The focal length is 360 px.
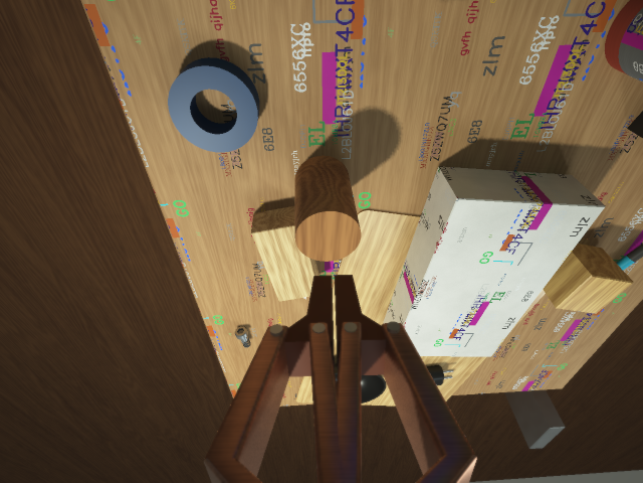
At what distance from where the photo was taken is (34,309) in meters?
1.728

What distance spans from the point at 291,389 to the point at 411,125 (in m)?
0.446

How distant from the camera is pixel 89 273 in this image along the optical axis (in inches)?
62.60

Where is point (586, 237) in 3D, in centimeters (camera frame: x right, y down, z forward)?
(28.0, -0.4, 38.2)

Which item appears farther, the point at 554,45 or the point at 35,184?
the point at 35,184

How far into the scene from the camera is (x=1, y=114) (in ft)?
3.669

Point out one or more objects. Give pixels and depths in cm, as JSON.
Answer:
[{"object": "box", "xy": [485, 255], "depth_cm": 31.7}, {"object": "cylinder", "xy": [325, 210], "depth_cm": 24.4}, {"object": "charger", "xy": [439, 373], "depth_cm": 52.1}, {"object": "bolt", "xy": [242, 335], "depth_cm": 43.9}, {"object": "block", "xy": [283, 254], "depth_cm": 33.2}, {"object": "battery", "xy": [631, 258], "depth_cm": 39.5}]

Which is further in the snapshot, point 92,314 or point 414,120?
point 92,314

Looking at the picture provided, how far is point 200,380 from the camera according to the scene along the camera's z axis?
7.416 ft

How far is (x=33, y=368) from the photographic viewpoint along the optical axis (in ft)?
6.774

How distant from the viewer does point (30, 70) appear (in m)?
1.043

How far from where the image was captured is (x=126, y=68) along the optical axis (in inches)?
9.78

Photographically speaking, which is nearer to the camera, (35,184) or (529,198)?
(529,198)

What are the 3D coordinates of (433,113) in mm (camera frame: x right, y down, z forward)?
(88, -100, 282)

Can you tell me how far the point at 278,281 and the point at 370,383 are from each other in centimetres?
27.3

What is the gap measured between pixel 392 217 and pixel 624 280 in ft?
0.767

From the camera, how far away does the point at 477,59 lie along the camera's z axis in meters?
0.258

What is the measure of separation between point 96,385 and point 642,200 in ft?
8.858
